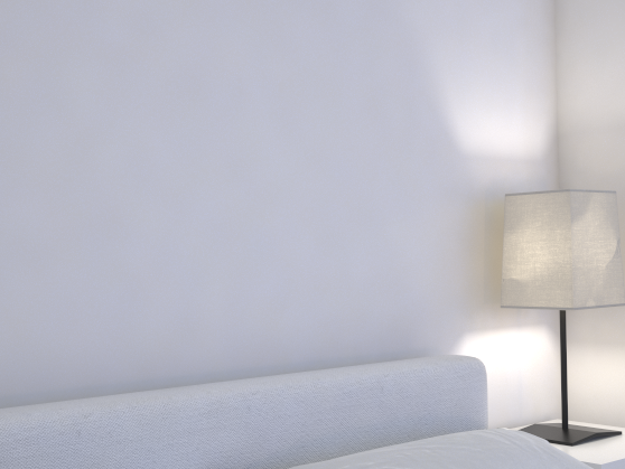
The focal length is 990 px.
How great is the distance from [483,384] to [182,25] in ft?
3.27

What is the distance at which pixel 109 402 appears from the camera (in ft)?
5.30

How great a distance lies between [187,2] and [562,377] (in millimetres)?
1230

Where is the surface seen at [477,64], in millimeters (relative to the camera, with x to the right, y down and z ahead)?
(406, -418, 2450)

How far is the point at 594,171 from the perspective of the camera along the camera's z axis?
8.42 ft

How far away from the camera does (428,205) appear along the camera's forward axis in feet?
7.62

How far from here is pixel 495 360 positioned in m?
2.46

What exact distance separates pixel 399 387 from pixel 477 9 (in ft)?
3.29

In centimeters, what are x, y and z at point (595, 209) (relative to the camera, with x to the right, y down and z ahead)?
(66, -6, 230)

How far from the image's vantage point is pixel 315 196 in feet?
6.88

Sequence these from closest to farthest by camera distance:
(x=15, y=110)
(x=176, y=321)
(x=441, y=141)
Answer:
(x=15, y=110)
(x=176, y=321)
(x=441, y=141)

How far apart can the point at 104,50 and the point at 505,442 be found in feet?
3.37

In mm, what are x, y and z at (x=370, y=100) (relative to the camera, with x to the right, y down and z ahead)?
(128, -298, 2210)

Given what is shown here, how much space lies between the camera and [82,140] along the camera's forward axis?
5.76ft

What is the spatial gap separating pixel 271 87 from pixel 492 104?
695 mm

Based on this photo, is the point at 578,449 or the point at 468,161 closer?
the point at 578,449

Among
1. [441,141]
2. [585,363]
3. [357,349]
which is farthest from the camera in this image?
[585,363]

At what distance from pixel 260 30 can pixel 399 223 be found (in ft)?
1.79

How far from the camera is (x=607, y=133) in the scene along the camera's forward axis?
2.53 metres

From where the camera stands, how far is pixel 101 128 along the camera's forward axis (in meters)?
1.78

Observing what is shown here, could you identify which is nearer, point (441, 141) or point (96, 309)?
point (96, 309)

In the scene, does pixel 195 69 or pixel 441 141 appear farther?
pixel 441 141

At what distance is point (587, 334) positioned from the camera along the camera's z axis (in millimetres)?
2580
